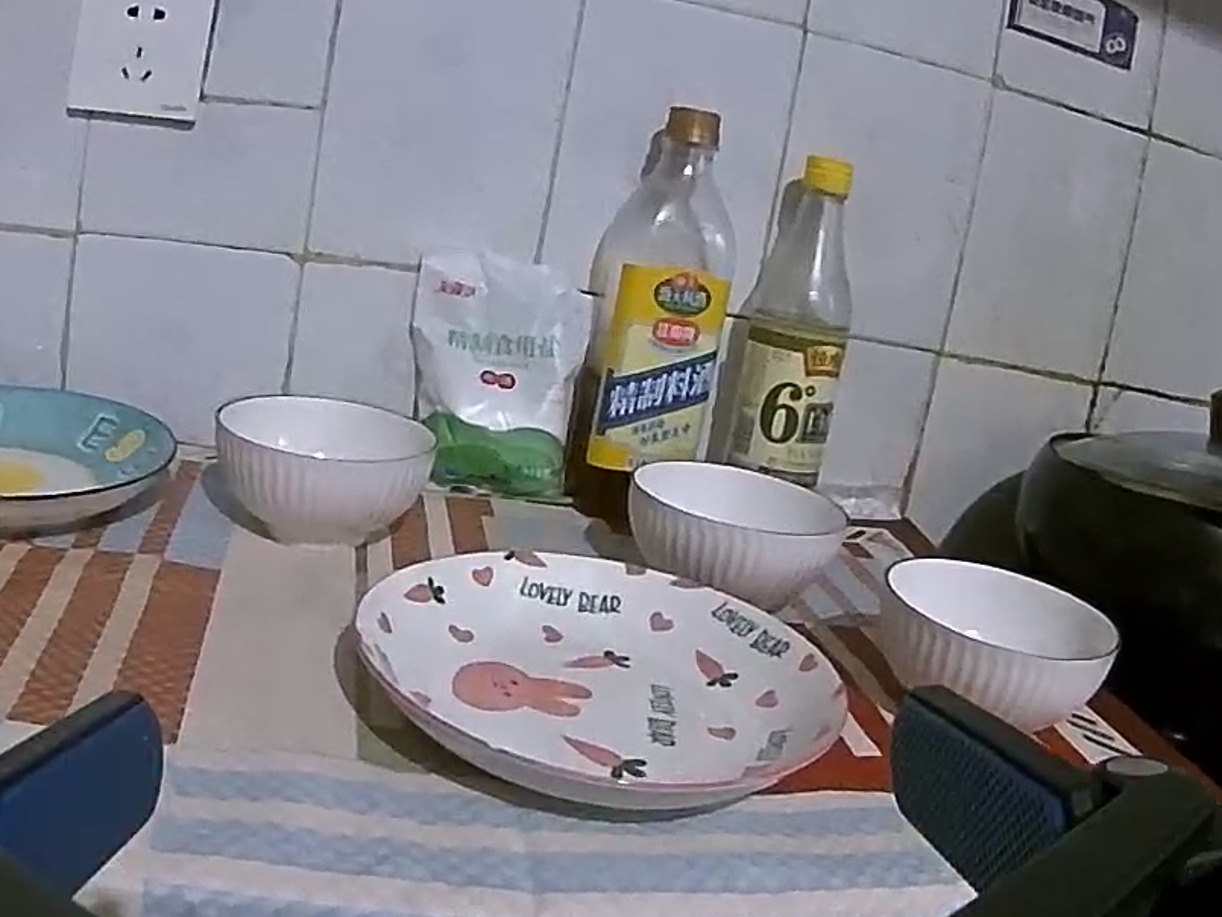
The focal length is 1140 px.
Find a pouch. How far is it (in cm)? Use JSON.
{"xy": [501, 366], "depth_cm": 70.9}
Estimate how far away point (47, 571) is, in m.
0.50
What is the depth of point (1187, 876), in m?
0.07
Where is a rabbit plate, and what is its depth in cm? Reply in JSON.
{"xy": [600, 685], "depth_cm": 47.1}
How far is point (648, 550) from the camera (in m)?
0.58
